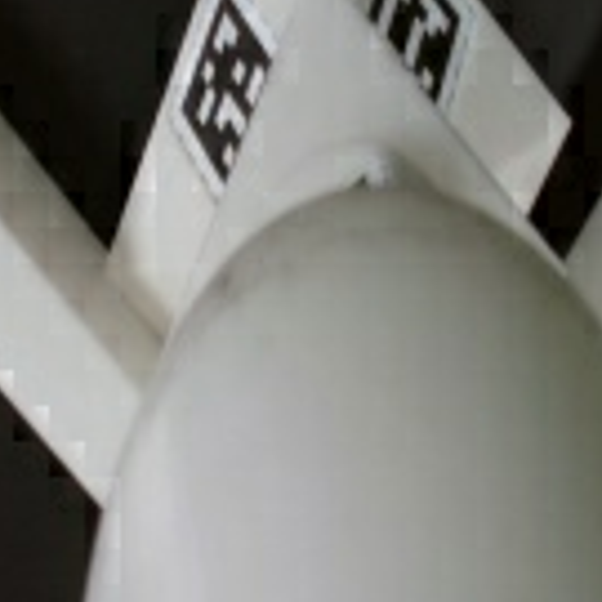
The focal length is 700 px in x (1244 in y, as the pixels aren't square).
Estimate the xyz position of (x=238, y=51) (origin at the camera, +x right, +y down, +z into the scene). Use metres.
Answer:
(-0.015, -0.034, 0.169)

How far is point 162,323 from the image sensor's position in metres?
0.179

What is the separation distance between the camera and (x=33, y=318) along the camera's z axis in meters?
0.161

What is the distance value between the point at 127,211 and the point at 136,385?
0.087ft

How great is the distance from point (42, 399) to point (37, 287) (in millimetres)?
16

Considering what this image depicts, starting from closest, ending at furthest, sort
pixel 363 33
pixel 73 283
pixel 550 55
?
pixel 363 33, pixel 73 283, pixel 550 55

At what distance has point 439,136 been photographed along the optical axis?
0.442 ft

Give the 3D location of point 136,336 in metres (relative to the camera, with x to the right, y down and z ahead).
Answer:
(-0.041, 0.005, 0.174)

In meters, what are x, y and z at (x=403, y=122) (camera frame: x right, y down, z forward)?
(0.019, -0.019, 0.135)

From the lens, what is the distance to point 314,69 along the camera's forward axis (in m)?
0.138

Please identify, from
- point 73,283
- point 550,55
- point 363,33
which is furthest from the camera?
point 550,55

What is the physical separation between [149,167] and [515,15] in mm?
95

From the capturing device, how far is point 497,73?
0.559 ft

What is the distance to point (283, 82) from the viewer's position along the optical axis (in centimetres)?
13.9

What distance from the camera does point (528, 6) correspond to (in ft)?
0.600

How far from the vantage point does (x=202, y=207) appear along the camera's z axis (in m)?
0.174

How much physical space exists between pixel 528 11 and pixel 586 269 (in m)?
0.040

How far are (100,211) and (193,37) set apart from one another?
0.040 meters

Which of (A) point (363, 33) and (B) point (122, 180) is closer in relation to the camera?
(A) point (363, 33)

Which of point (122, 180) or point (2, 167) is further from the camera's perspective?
point (122, 180)

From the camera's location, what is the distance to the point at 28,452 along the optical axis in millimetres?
201

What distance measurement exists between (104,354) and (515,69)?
10.4cm

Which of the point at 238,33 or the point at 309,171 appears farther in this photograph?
the point at 238,33
